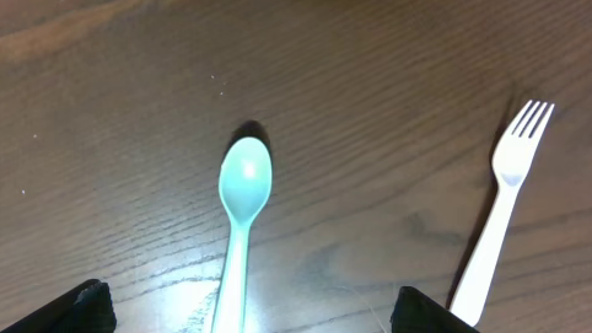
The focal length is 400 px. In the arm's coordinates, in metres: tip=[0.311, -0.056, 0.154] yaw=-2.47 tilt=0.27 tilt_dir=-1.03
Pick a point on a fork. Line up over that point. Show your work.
Fork: at (514, 154)
Where the gripper would land: (239, 186)
Gap right in the image ~ 0.174 m
Gap up in the image ~ 0.021 m
Image right, in the arm's axes = (cos(yaw), sin(yaw)) = (cos(-2.47), sin(-2.47)) = (-0.783, -0.622)
Image up, in the arm's axes = (-sin(yaw), cos(yaw)) = (0.622, -0.783)
Move = gap right * image right + gap up * image up = 0.174 * (-0.783, -0.622) + 0.021 * (0.622, -0.783) = (-0.123, -0.125) m
New position = tip + move = (0.311, -0.056) + (-0.123, -0.125) = (0.188, -0.181) m
Distance to move = sqrt((-0.123)**2 + (-0.125)**2) = 0.175 m
Already lined up (within 0.02 m)? 0.175 >= 0.02, so no
